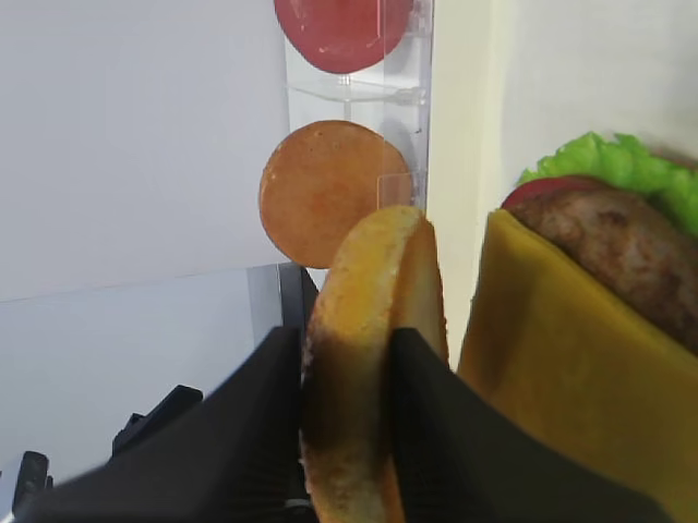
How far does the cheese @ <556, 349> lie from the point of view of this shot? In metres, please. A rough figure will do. 0.15 metres
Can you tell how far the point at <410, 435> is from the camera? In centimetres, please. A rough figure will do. 10 centimetres
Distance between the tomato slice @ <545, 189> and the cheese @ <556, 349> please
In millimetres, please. 48 millimetres
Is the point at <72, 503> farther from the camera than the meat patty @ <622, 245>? No
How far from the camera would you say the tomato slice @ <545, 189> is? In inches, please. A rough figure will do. 6 inches
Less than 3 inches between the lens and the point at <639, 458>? No
